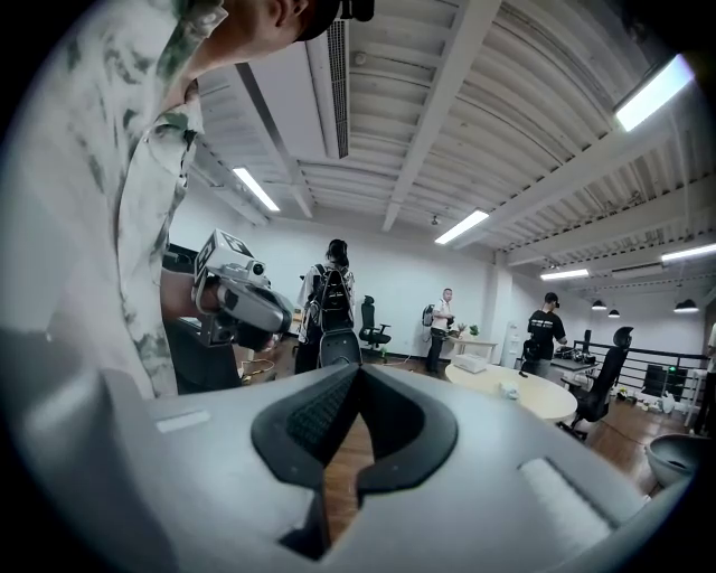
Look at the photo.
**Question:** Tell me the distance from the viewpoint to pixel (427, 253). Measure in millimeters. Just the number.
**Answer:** 3662

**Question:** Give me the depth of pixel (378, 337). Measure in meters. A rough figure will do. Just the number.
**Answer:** 3.08

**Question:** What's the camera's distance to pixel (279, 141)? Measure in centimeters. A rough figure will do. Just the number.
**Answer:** 158

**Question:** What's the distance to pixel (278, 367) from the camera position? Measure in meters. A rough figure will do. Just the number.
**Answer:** 2.05

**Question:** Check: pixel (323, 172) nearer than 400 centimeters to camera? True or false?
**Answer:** True

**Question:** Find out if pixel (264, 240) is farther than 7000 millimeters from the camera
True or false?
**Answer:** False

